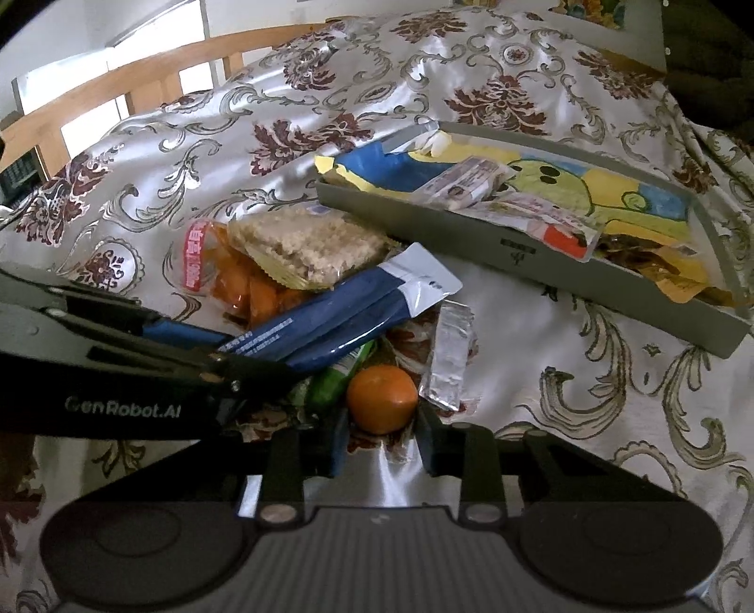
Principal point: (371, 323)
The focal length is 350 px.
(1) in camera coordinates (x forward, y left, z up), what is the position of the round orange tangerine? use centimeters.
Solution: (14.3, 0.0, -2.8)
(2) I need the 3D location of the small silver packet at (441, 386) in the camera's coordinate frame (x forward, y left, z up). What is it in centimeters?
Solution: (18.2, -3.1, -3.1)
